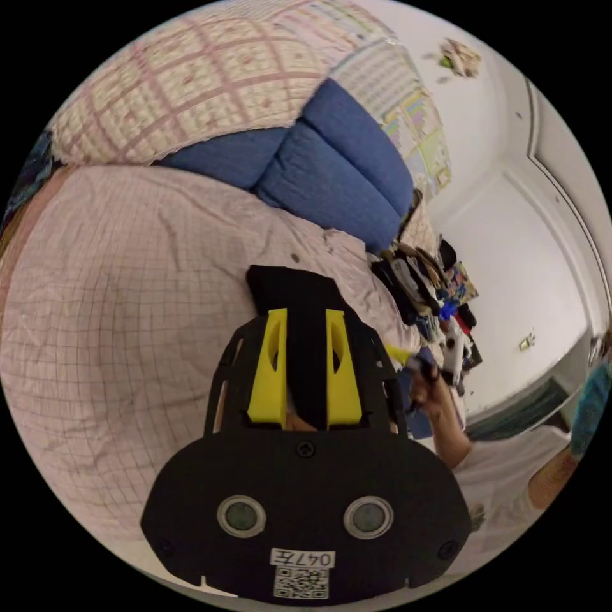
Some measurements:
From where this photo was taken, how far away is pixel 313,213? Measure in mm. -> Approximately 886 millimeters
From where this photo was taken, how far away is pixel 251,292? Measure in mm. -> Approximately 425 millimeters
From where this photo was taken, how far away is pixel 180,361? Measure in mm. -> Approximately 242 millimeters
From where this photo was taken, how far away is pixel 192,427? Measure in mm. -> Approximately 201 millimeters
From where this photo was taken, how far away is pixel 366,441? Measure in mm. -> Approximately 48 millimeters
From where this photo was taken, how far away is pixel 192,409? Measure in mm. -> Approximately 217 millimeters
